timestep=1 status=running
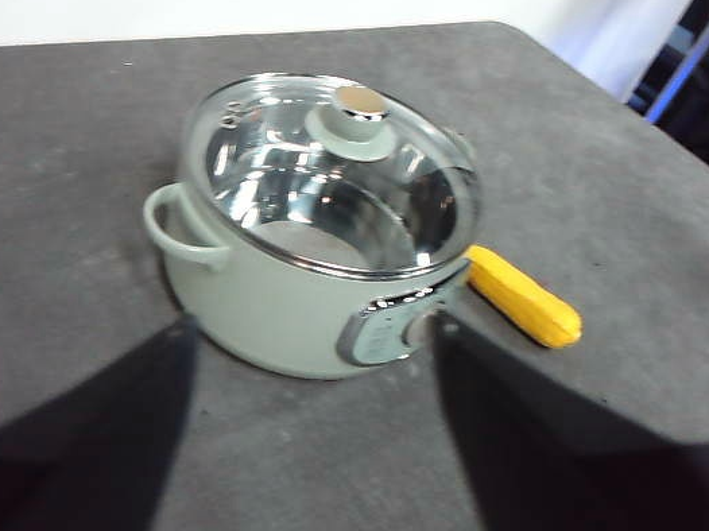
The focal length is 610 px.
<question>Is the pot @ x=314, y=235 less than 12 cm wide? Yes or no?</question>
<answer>No.</answer>
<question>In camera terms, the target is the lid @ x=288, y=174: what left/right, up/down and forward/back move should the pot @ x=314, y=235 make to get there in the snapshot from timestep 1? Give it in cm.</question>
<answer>2.5 to the left, 5.8 up and 2.6 back</answer>
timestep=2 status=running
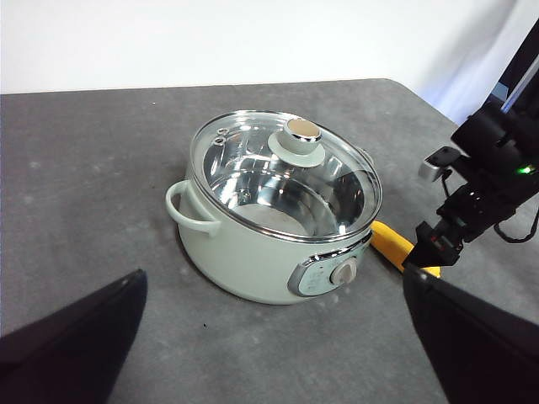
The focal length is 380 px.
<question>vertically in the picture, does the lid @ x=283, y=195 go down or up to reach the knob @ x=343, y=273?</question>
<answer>down</answer>
